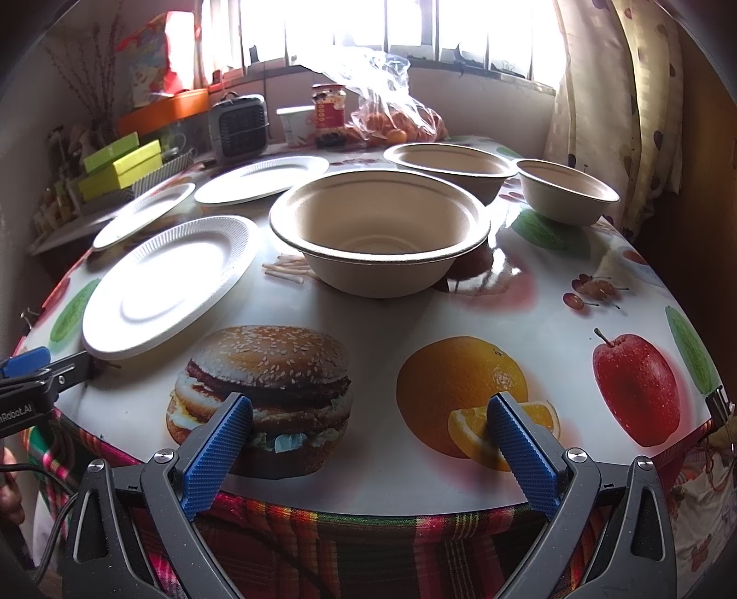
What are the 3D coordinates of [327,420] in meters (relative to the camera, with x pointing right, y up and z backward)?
(-0.017, -0.045, -0.113)

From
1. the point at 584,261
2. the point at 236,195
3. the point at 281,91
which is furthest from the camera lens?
the point at 281,91

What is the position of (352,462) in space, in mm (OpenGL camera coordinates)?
(-6, -58, -100)

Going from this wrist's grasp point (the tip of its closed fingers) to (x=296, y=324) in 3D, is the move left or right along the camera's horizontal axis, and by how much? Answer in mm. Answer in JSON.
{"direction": "left", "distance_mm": 40}

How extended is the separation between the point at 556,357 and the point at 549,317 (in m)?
0.033

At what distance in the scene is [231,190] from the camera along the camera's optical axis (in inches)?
12.46

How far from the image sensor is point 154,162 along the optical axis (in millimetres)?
473

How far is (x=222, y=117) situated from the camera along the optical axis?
14.81 inches

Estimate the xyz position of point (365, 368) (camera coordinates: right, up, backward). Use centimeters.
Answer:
(-0.1, -2.6, -13.2)

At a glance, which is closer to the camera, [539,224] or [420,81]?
[539,224]

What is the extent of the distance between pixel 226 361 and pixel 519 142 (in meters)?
0.882

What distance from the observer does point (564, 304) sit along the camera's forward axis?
0.161m

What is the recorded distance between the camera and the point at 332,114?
1.444ft

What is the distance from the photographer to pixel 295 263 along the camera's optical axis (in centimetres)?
19.4

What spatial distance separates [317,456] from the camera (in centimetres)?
10.2

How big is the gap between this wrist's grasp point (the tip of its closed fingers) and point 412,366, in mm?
23

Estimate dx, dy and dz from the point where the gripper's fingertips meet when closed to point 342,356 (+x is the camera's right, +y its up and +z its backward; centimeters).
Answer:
(-1.3, 1.5, -0.9)

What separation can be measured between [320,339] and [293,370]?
22 millimetres

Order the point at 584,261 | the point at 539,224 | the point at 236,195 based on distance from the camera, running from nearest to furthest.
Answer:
the point at 584,261, the point at 539,224, the point at 236,195

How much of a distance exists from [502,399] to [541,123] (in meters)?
0.875

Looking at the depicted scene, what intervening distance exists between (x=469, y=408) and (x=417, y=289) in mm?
69

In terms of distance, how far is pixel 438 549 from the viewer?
0.270ft

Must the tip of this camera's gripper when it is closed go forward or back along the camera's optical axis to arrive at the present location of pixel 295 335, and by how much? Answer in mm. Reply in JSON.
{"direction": "forward", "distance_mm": 19}

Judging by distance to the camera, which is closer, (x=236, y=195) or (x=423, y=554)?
(x=423, y=554)

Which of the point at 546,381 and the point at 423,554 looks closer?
the point at 423,554

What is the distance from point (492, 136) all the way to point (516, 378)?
2.573ft

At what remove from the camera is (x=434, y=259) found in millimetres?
118
